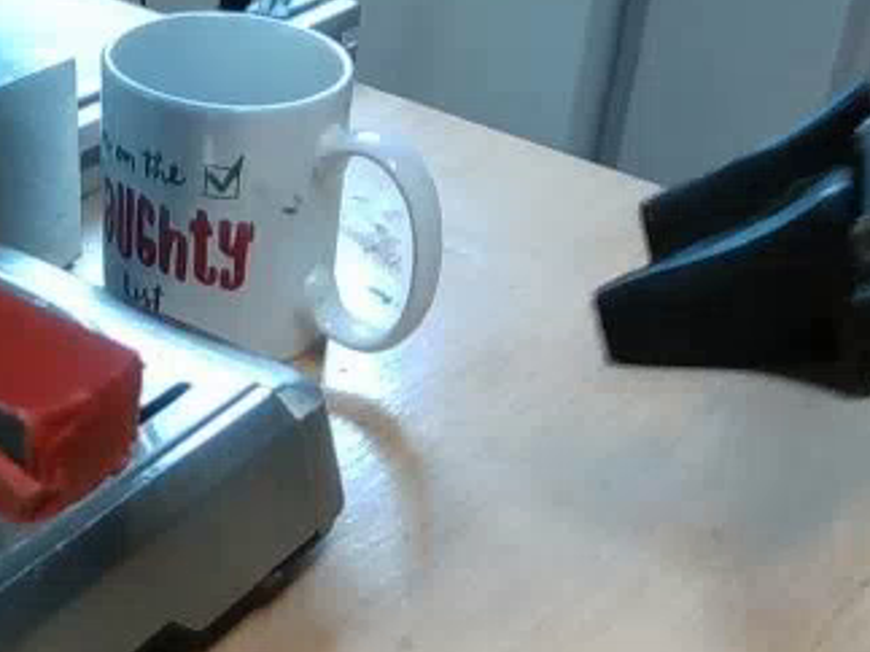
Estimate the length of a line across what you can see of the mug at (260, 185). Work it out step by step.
True size: about 10.6 cm
Edges: (103, 185), (432, 185)
Size in pixels = 432 - 103 = 329 px
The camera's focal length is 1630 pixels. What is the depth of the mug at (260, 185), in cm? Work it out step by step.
Depth = focal length * true size / size in pixels = 1630 * 10.6 / 329 = 52.5 cm
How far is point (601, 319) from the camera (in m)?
0.449
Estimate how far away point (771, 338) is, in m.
0.426
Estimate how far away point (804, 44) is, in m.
1.143
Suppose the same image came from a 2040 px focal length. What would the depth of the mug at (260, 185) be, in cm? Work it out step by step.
Depth = focal length * true size / size in pixels = 2040 * 10.6 / 329 = 65.7 cm
